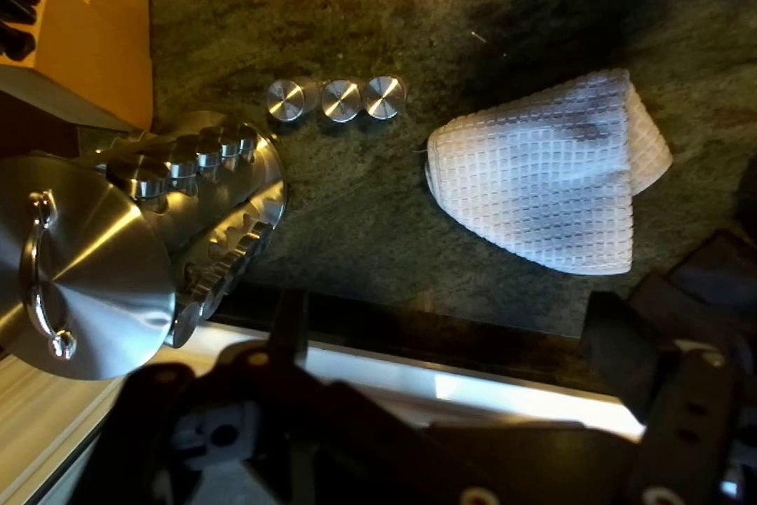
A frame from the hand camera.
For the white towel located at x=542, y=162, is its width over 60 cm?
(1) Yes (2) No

(2)

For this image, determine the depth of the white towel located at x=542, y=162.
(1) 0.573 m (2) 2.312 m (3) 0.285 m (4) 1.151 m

(1)

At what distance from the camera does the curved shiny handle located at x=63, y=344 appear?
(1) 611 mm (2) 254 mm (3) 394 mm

(3)

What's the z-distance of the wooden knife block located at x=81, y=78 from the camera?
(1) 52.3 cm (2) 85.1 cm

(1)

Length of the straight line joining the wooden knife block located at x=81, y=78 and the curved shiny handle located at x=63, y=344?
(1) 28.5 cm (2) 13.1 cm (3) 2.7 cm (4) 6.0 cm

(1)

